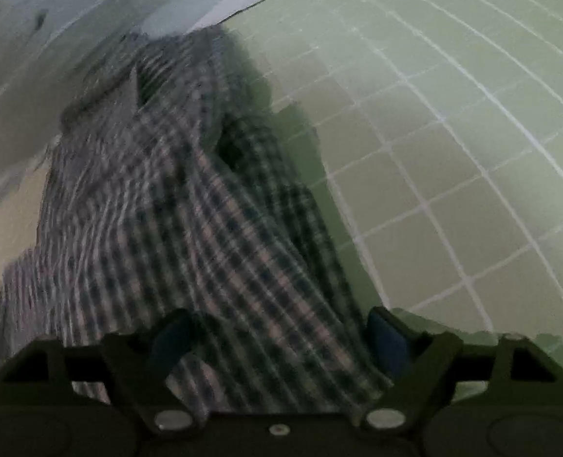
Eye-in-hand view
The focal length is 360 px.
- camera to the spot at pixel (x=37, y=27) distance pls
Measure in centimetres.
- 31.4 centimetres.
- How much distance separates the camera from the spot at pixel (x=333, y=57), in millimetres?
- 283 millimetres or so.
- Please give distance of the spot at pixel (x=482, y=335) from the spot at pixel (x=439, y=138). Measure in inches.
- Best guess: 4.7 inches.
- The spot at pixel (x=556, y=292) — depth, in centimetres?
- Maybe 13.4 centimetres.
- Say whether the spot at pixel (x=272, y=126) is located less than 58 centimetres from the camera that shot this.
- yes
